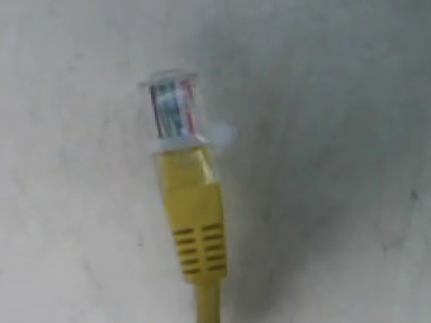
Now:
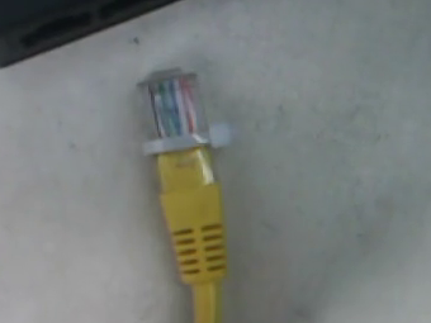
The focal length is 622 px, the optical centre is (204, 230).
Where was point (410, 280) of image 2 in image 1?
out of view
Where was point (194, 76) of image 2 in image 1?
moved
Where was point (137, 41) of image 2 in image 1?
out of view
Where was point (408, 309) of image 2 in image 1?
out of view
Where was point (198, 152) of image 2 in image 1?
moved
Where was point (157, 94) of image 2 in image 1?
moved
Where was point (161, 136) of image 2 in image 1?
moved
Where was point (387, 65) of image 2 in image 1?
out of view
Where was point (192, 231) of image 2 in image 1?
moved
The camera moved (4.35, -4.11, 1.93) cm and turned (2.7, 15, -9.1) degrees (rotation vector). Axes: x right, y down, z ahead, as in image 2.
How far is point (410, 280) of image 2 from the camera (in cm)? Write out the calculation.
In image 1: out of view, so can't triangulate
Depth ≈ 13.7 cm
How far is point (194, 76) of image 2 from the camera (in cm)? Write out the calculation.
In image 1: it moved, so can't triangulate
Depth ≈ 11.4 cm
